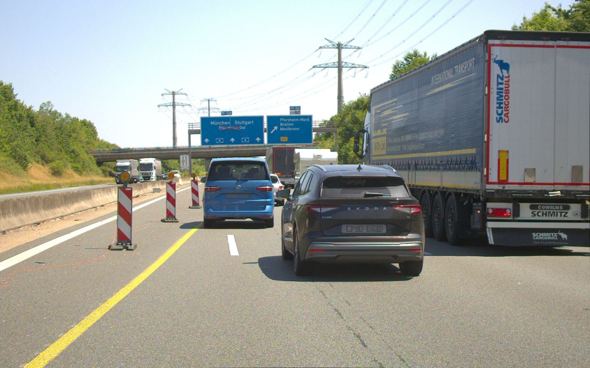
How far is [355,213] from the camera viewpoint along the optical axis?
1394 cm

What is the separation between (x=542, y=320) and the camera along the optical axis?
421 inches

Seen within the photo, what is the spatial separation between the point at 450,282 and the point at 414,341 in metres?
5.03

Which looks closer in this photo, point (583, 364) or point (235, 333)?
point (583, 364)

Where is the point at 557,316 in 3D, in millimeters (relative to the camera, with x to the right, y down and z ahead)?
(2780, 1422, 11083)

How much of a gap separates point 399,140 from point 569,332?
1913 cm

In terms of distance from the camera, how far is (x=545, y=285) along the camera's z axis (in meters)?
13.9

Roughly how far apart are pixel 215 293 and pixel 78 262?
4.94 metres

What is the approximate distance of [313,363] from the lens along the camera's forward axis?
824 cm

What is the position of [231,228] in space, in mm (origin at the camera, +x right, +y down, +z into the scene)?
(-1574, 1228, 26740)

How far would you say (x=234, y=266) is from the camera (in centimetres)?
1648

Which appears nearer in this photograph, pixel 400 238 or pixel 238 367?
pixel 238 367

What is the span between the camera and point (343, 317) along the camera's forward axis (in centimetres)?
1082

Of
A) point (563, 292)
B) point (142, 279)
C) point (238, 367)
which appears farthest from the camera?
point (142, 279)

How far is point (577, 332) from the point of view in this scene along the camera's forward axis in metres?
9.91

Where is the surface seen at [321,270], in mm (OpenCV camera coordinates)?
(396, 1234, 14529)

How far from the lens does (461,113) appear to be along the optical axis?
2144cm

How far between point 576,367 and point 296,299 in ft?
15.5

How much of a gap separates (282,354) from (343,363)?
0.61m

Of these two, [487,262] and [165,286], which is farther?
[487,262]

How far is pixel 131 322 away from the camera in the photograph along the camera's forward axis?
1041 cm

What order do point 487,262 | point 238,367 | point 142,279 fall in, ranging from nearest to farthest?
point 238,367
point 142,279
point 487,262

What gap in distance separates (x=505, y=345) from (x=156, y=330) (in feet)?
10.6
